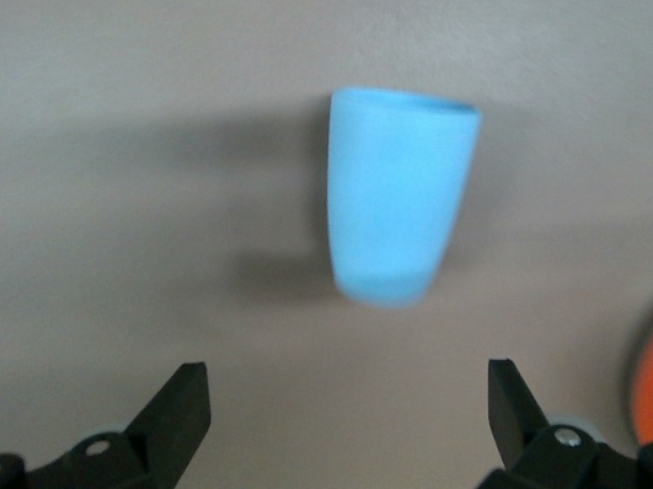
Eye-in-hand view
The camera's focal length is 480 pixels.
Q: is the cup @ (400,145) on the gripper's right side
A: yes
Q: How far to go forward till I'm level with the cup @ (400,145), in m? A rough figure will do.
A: ~0.08 m
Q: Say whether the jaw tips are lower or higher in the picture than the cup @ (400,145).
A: lower
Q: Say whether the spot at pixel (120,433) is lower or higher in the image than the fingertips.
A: lower
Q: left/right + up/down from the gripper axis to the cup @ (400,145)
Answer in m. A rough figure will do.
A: 0.02 m right, 0.08 m up
